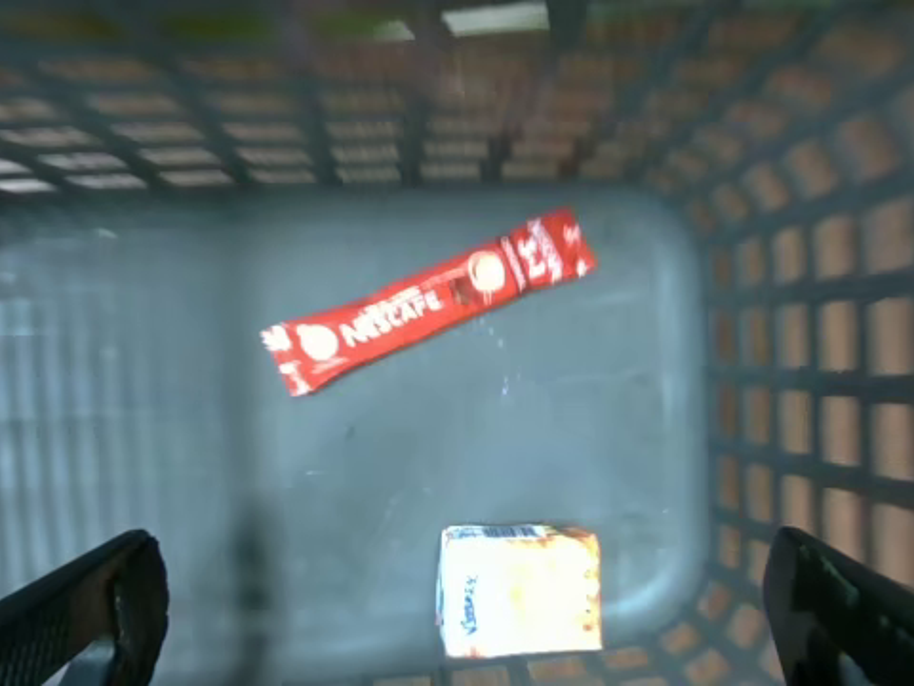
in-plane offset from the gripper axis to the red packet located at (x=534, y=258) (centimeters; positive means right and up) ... [+3.3, -2.2]
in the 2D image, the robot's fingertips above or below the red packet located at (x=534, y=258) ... below
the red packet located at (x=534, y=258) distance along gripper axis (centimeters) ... 21.6
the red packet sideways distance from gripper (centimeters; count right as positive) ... +3.3
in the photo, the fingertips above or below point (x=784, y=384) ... below
